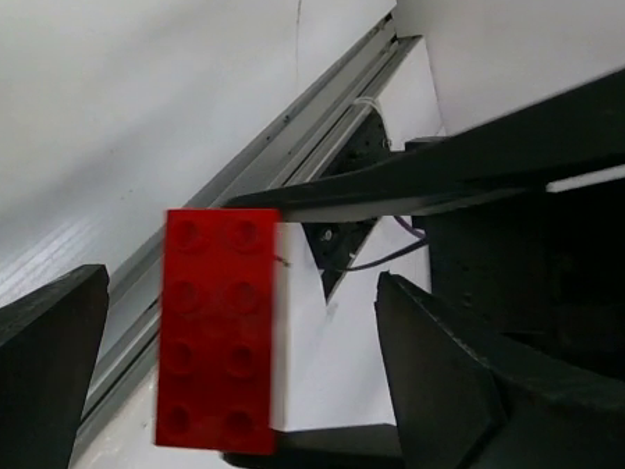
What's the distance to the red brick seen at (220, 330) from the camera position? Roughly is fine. 14 centimeters.
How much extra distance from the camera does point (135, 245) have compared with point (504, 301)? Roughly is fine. 17 centimeters.
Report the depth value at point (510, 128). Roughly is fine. 14 centimeters.
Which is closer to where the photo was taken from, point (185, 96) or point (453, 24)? Point (185, 96).
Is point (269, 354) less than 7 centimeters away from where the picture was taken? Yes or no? No.
